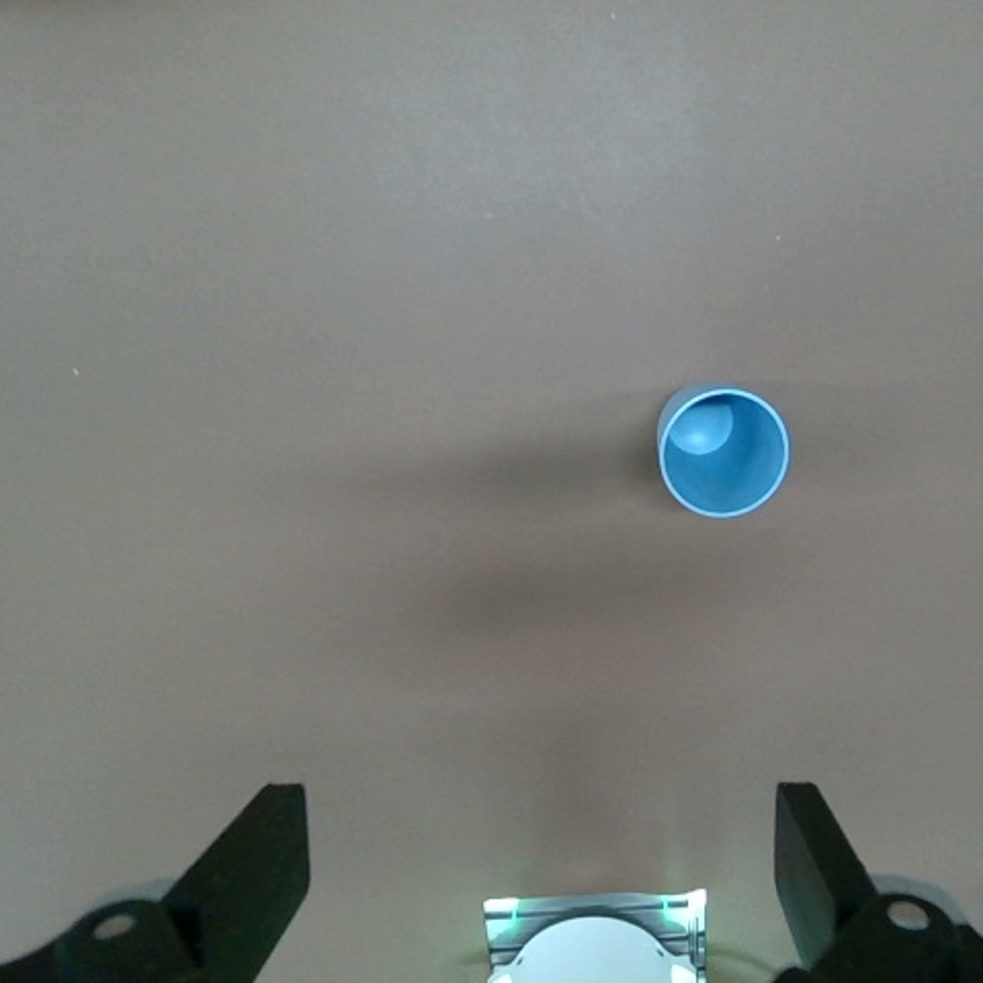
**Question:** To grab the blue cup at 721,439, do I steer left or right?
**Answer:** right

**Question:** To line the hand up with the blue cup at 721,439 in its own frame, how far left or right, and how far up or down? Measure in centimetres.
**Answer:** right: 10.0 centimetres, up: 7.0 centimetres

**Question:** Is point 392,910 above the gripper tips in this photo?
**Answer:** no

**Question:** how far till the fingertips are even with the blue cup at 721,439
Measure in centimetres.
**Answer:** 41.0 centimetres

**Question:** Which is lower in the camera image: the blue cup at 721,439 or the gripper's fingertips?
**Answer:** the gripper's fingertips

